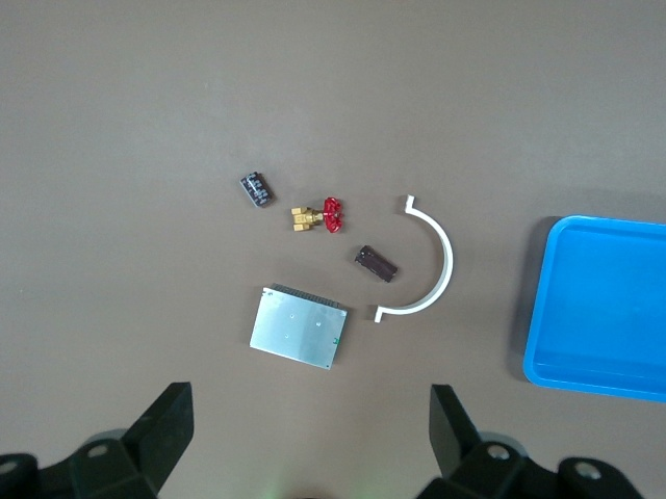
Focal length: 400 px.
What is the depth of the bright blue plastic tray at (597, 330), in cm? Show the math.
True size ≈ 26.2 cm
Opposite edges: (593, 392), (615, 219)
Size in the image = √((615 − 593)² + (392 − 219)²) = 174 px
Distance = focal length × true size / size in the image = 400 × 26.2 / 174 = 60.2 cm
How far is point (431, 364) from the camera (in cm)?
64.6
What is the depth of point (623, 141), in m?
0.576
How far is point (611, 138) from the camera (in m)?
0.577
